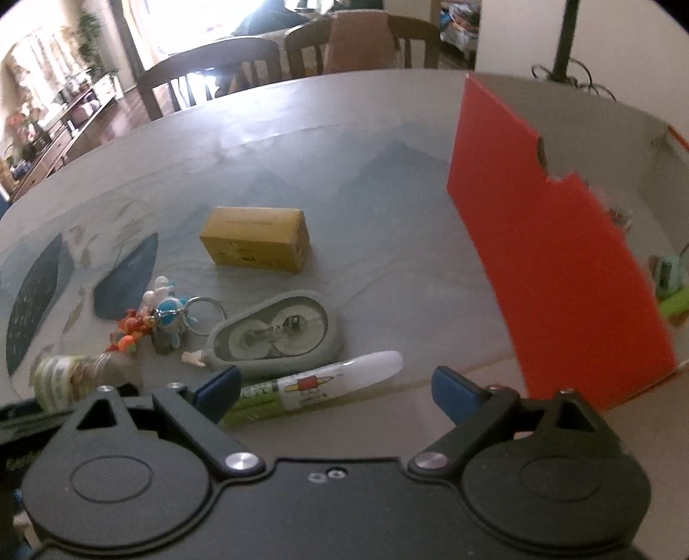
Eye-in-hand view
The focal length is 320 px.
Q: Give me the depth of the red box @ 556,267. Tell me briefly.
A: Estimated at 12 cm.
Q: I'm trying to figure out if the spot at pixel 135,496 or the marker @ 319,388 is closer to the camera. Which? Tell me briefly.
A: The spot at pixel 135,496, I think.
Q: Of the two, the spot at pixel 556,410 and the spot at pixel 249,335, which is closest to the camera? Answer in a sentence.
A: I'd say the spot at pixel 556,410.
Q: Need the closer of the spot at pixel 354,437 and the spot at pixel 129,62 to the camera. Answer in a sentence.
A: It looks like the spot at pixel 354,437 is nearer.
Q: Between the marker @ 319,388 and the spot at pixel 556,410, how far is it? Answer in a sentence.
A: I'd say 10 cm.
Q: the depth at the spot at pixel 395,232? Answer in a sentence.
A: I'd estimate 21 cm.
Q: Report the depth value at the spot at pixel 117,286. Answer in a sentence.
A: Its depth is about 21 cm.
